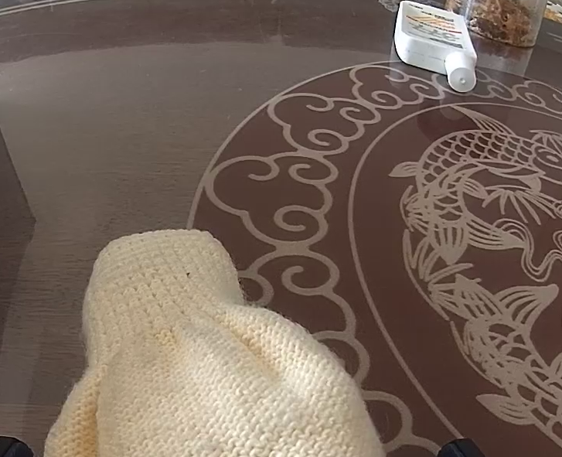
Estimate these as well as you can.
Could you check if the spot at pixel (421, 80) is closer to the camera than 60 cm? yes
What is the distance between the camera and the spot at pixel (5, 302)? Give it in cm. 13.3 cm
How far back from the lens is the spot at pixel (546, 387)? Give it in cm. 12.7 cm
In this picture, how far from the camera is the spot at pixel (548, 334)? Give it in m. 0.142 m
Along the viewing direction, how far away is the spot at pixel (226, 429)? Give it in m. 0.065 m
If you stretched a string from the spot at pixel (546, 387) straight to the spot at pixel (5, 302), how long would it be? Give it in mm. 175 mm
